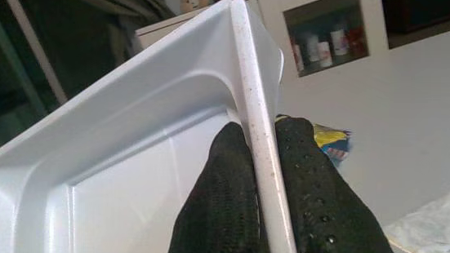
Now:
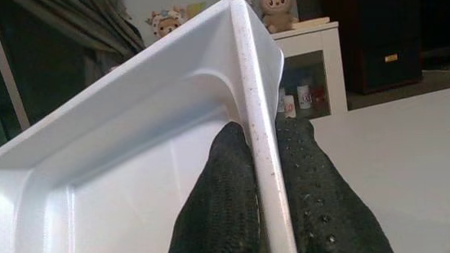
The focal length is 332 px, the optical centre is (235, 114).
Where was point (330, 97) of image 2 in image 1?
[368, 38]
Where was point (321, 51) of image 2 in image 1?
out of view
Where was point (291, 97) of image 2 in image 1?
[325, 44]
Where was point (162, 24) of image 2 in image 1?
out of view
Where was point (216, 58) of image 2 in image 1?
moved
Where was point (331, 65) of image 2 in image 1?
[368, 3]
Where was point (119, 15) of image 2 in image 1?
out of view
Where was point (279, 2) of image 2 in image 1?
out of view
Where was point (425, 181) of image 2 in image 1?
out of view
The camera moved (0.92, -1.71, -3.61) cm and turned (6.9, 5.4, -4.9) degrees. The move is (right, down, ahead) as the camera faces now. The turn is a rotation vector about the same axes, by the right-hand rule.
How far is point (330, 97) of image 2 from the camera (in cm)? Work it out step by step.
In image 1: (368, 38)
Lens distortion: small
Corrected for the turn = (368, 38) rotated by (-6.9, -5.4, 4.9) degrees = (335, 91)
Disparity in y = 91 − 97 = -6 px, too small to triangulate
Depth ≈ 109.8 cm
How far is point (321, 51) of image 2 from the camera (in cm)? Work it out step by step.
In image 1: out of view, so can't triangulate
Depth ≈ 106.9 cm
